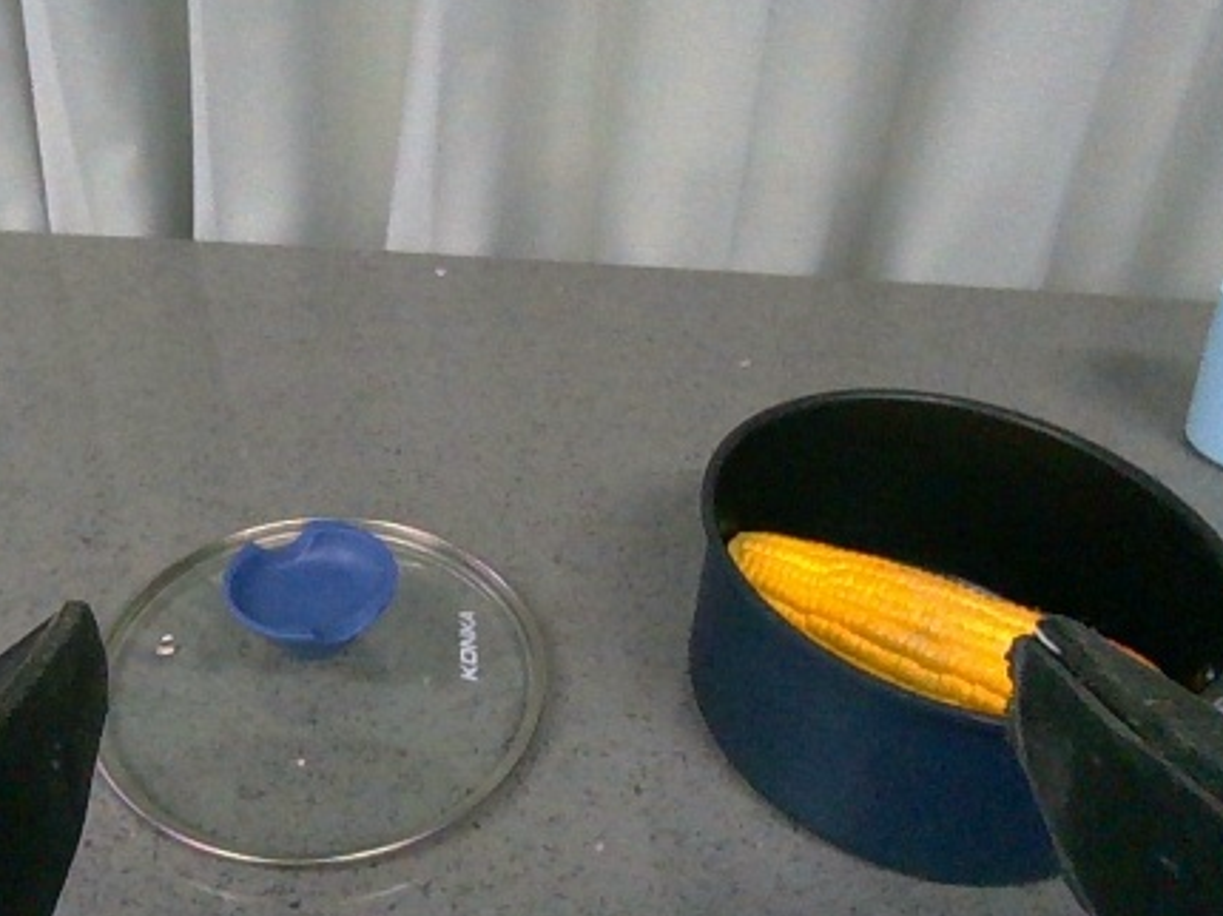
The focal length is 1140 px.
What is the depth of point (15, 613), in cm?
45.1
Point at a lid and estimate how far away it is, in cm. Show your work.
Pixel: (265, 749)
Edge pixels: (322, 522), (322, 863)
Size in pixels = 863 − 522 = 341 px
Physical size ≈ 11.7 cm
Depth = focal length × physical size ÷ size in pixels = 1140 × 11.7 ÷ 341 = 39.1 cm
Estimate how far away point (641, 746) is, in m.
0.395
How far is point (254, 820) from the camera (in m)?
0.366
